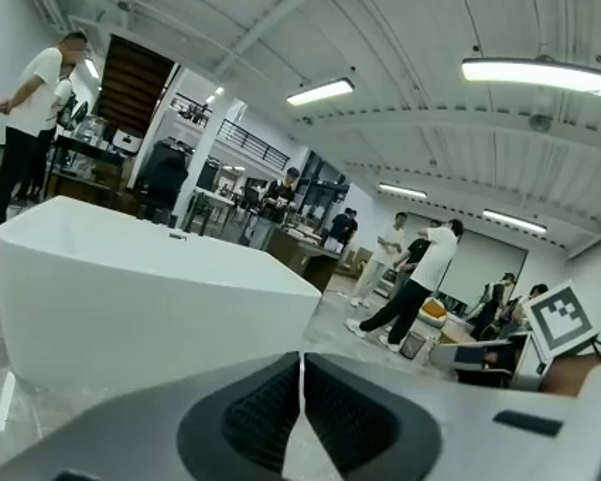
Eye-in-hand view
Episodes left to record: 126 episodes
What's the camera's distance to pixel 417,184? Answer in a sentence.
I'd say 4.43 m.

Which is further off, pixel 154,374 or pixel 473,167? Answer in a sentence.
My answer is pixel 473,167.

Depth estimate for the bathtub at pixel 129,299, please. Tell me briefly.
Estimated at 0.59 m.

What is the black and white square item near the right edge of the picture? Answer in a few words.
A printed square marker

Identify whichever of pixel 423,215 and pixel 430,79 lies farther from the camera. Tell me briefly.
Looks like pixel 423,215.

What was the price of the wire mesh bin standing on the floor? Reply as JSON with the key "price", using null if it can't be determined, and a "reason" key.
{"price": null, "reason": "The photo doesn't show what it cost."}

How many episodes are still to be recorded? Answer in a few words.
126 episodes

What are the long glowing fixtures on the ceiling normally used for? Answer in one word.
Lighting

